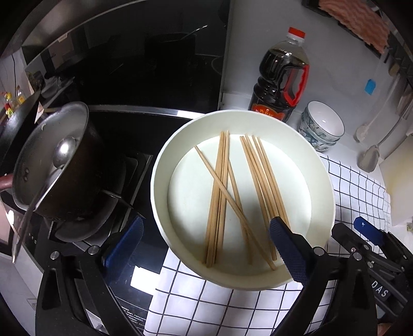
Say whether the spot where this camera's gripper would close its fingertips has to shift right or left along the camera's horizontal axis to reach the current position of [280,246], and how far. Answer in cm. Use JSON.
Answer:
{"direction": "right", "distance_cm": 4.9}

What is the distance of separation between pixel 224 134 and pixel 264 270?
9.87 inches

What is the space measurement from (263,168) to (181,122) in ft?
0.696

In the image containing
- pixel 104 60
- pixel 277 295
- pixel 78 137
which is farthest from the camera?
pixel 104 60

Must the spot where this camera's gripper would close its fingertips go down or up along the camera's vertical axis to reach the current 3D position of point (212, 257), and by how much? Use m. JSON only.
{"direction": "down", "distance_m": 0.082}

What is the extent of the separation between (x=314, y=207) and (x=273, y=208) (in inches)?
3.44

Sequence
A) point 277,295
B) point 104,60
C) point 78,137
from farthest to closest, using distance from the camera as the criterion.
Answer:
point 104,60 → point 78,137 → point 277,295

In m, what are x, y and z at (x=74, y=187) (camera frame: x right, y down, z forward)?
(-0.166, 0.018, 0.148)

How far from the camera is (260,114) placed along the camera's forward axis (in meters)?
0.275

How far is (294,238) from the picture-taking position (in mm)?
78

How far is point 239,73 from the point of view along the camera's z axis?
0.332m

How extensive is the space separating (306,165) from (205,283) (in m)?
0.277

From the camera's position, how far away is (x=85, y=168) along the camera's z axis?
0.160 metres

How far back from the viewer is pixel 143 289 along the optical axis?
7.29 inches

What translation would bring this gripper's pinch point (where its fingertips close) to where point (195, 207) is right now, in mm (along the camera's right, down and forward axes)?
(-16, 18, 110)

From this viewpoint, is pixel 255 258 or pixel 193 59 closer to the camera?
pixel 255 258

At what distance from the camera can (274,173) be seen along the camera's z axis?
0.917 feet

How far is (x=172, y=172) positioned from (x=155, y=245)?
0.411ft

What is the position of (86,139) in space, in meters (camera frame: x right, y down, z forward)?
(-0.151, -0.042, 0.154)

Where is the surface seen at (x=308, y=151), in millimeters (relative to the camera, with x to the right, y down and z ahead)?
(191, -41, 254)

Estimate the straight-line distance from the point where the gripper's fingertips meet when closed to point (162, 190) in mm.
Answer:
117

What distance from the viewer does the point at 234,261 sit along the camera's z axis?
0.202 meters

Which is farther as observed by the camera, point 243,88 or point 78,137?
point 243,88

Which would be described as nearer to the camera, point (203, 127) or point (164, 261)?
point (164, 261)

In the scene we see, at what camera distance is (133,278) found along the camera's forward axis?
0.630 feet

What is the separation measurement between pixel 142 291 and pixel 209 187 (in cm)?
20.8

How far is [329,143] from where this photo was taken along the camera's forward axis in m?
0.286
